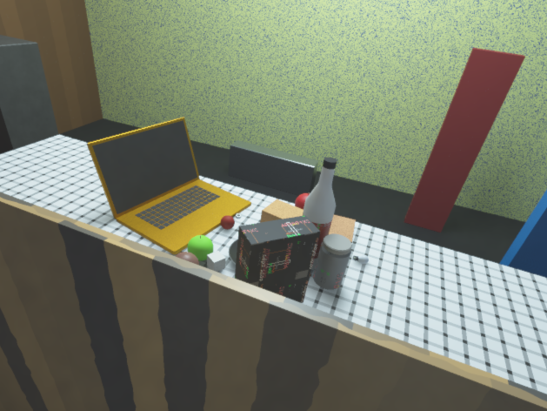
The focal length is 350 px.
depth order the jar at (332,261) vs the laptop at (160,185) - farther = the laptop
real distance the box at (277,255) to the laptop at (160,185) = 23.3 in
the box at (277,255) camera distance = 27.3 in
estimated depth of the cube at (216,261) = 33.7 in
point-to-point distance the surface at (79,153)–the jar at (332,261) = 43.3 in
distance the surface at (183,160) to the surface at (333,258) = 25.8 in
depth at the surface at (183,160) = 47.1 in
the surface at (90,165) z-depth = 50.6 in
